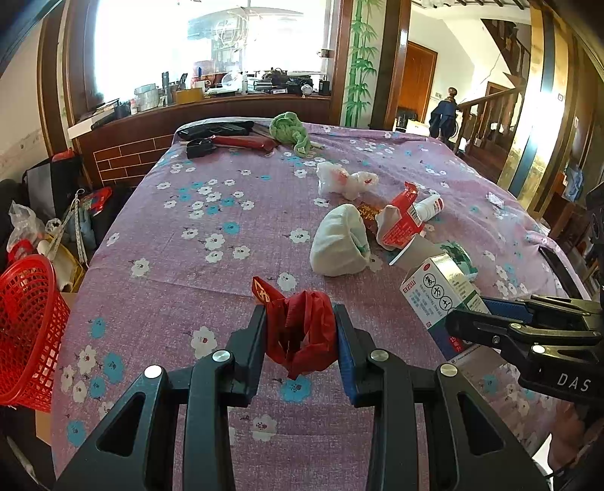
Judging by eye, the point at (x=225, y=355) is 3.0 inches from the camera.
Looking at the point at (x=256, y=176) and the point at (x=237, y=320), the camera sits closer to the point at (x=237, y=320).
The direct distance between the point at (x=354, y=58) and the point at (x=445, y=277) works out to 42.1 inches.
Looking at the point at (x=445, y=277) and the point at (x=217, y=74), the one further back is the point at (x=217, y=74).
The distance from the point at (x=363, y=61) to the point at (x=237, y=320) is 44.0 inches.
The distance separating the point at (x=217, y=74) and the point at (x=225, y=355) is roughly 39.7 inches.
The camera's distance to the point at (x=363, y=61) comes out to 29.5 inches.
